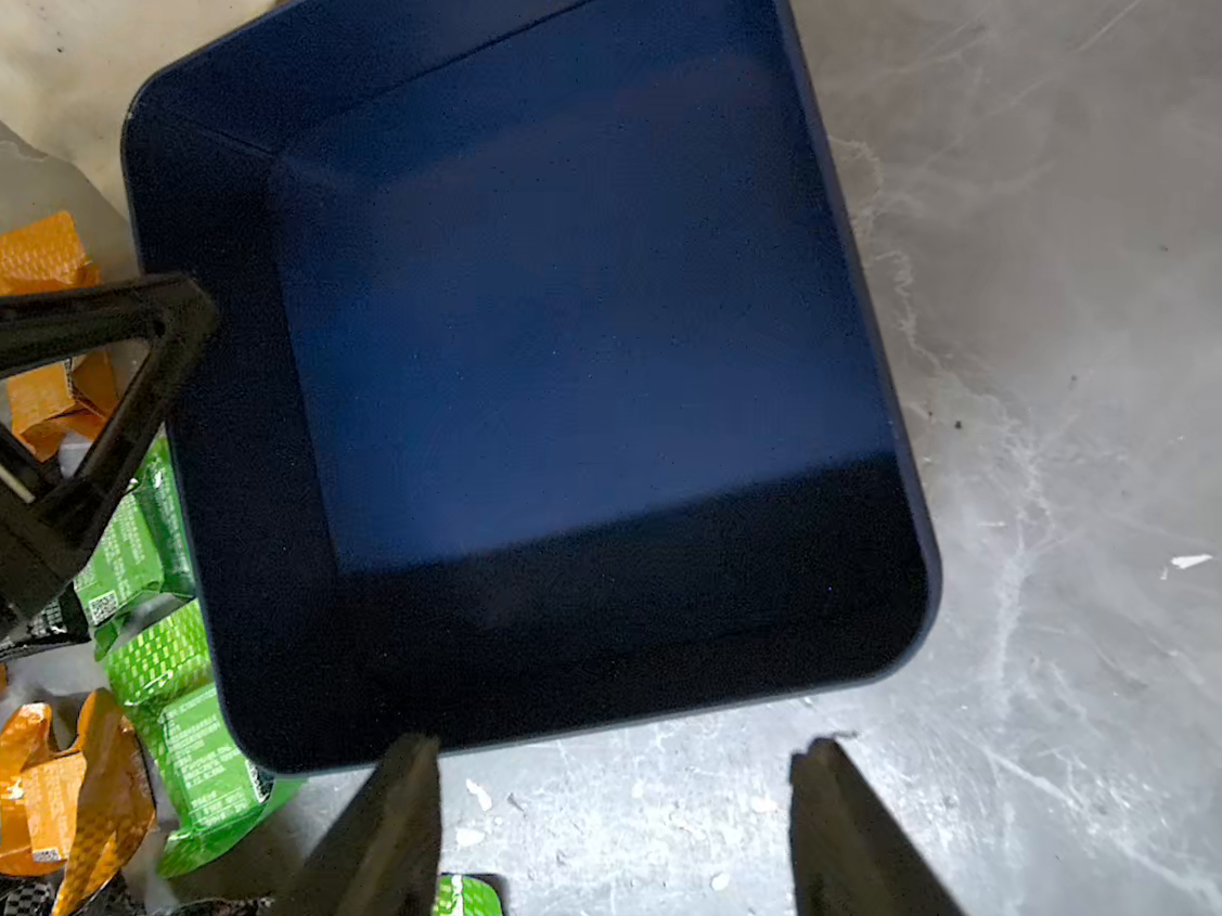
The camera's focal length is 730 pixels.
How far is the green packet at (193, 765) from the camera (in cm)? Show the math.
Real size ≈ 7.7 cm
Opposite edges: (123, 642), (237, 840)
Size in pixels = sqrt((237 - 123)^2 + (840 - 642)^2) = 228 px
Depth = focal length * real size / size in pixels = 730 * 7.7 / 228 = 24.7 cm
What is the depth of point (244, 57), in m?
0.221
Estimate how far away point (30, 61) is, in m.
0.292
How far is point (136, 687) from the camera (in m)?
0.268
